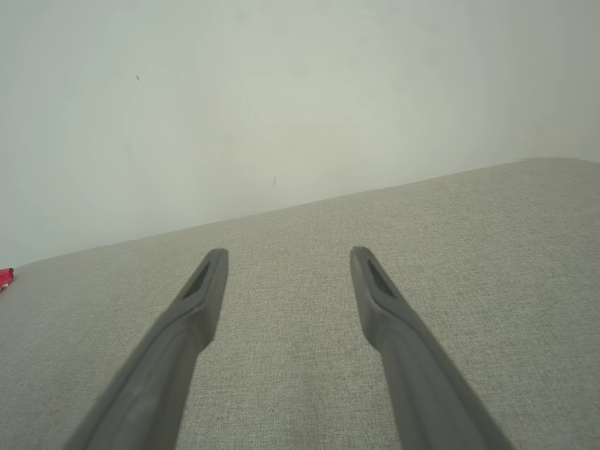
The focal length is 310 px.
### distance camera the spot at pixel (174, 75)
55.8 cm or so.

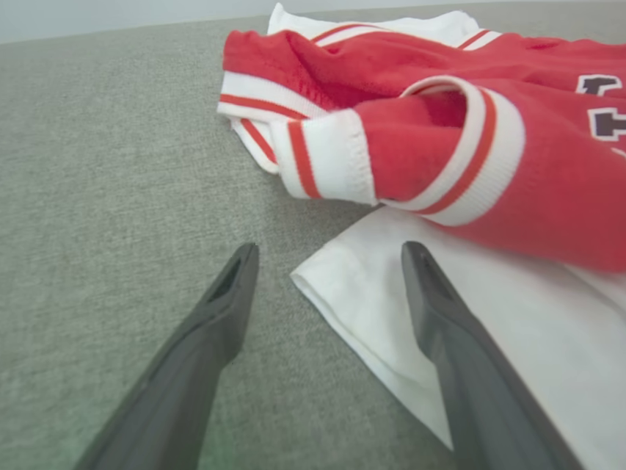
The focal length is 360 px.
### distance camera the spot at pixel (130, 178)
13.8 cm or so.

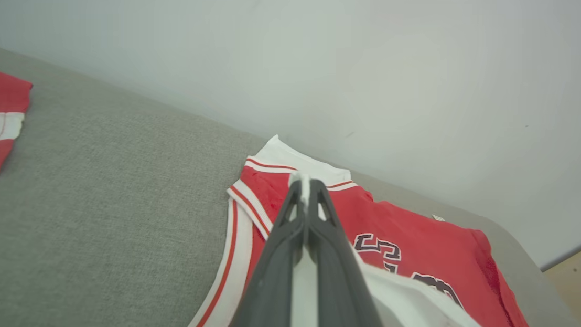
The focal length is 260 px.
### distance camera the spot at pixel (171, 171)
24.5 cm or so.

